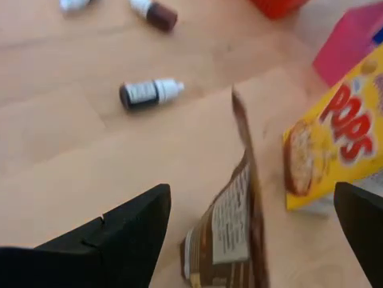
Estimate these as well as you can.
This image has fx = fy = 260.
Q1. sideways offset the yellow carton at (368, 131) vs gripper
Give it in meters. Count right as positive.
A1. +0.071

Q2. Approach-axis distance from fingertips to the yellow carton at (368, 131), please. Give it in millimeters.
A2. 44

